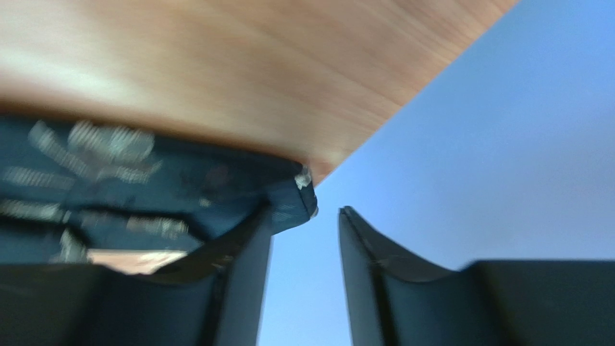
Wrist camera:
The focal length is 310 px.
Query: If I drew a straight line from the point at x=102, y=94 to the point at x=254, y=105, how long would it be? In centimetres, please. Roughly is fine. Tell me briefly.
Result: Approximately 4cm.
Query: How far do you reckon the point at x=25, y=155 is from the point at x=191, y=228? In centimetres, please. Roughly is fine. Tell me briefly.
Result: About 6cm.
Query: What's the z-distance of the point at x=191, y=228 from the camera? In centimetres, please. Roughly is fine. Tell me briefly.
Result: About 13cm.
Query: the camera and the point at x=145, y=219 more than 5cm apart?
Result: yes
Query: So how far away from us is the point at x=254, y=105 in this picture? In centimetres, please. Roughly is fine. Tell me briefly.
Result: Roughly 10cm from the viewpoint.
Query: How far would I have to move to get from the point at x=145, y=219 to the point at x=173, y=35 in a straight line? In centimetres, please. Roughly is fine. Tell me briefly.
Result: Approximately 7cm.
